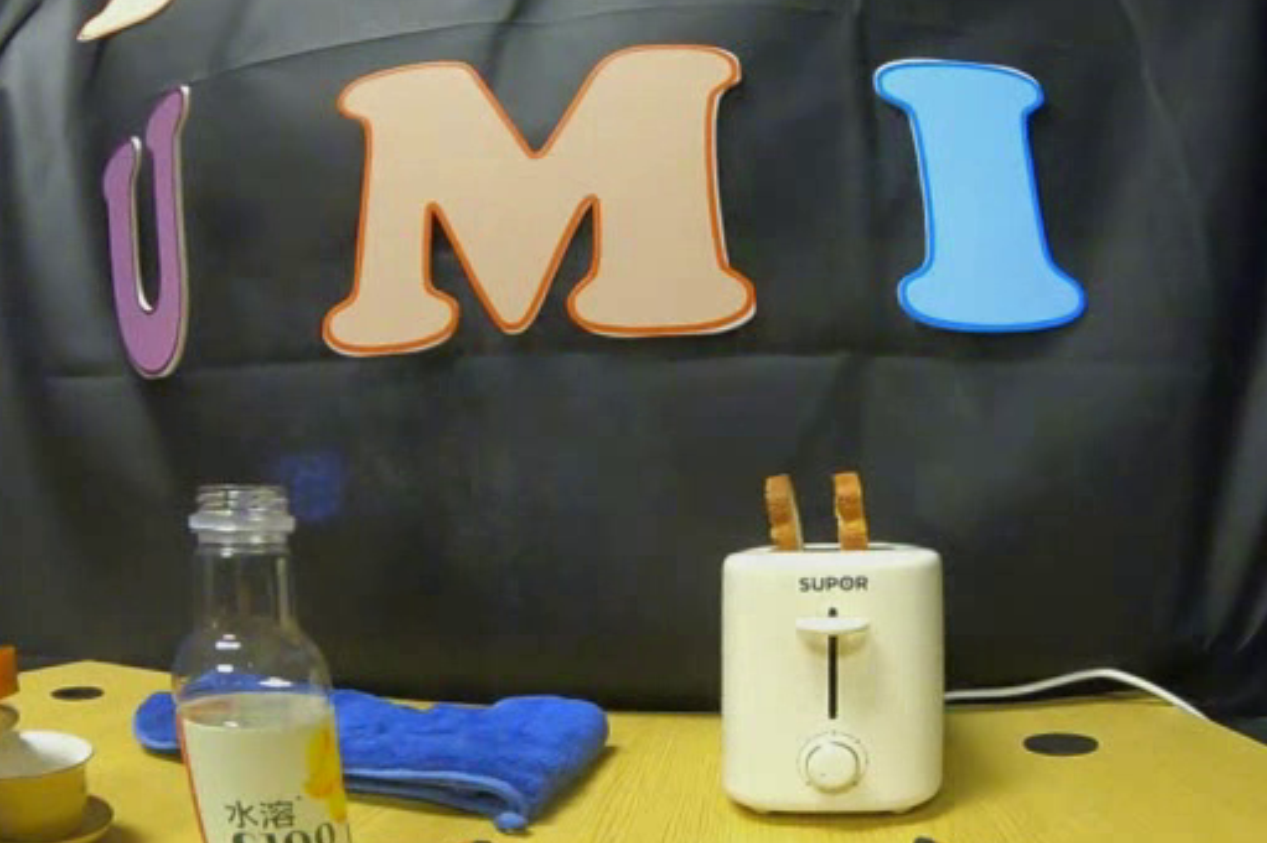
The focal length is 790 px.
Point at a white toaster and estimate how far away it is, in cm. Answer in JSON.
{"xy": [831, 628], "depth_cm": 39.9}
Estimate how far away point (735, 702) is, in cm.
43.7
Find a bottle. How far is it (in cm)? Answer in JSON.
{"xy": [259, 747], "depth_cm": 23.1}
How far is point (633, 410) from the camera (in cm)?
63.6
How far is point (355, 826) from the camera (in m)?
0.379
